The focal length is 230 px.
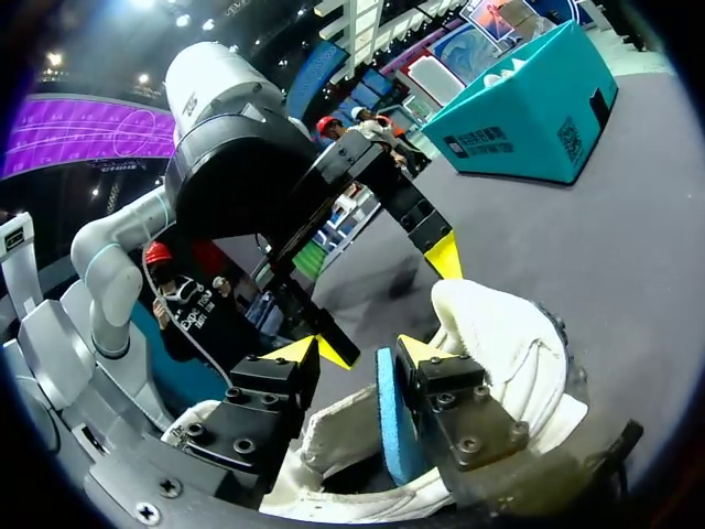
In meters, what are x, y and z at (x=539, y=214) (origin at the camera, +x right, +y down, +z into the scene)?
(0.211, -0.046, 0.209)

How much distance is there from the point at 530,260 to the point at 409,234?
161mm

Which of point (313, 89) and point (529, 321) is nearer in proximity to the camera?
point (529, 321)

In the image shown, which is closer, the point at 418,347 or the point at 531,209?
the point at 418,347

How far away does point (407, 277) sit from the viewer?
383 millimetres

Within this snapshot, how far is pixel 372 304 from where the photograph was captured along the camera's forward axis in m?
0.409

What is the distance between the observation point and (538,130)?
169 mm

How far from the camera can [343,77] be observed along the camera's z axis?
18.156ft

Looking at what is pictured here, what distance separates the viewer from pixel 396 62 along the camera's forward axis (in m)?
5.221

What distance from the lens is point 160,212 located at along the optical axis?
0.391 m

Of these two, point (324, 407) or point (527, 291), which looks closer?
point (527, 291)

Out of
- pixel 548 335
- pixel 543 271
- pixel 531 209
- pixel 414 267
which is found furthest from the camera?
pixel 414 267

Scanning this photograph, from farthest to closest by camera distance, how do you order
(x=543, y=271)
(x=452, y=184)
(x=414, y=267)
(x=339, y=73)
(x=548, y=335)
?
(x=339, y=73) > (x=452, y=184) > (x=414, y=267) > (x=543, y=271) > (x=548, y=335)

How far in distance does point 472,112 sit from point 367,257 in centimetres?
45.9

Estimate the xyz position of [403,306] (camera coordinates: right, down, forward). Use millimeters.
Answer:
(66, 76, 326)

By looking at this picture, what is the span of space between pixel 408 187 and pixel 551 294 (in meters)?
0.153

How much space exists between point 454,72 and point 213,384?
26.563 feet

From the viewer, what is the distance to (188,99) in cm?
12.5

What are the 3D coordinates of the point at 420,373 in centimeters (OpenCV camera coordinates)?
(2.2, 4.1, 7.2)

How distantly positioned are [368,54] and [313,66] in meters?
1.769

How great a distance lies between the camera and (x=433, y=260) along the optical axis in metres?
0.116

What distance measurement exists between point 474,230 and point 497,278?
114mm

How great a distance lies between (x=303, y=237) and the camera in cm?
15.9
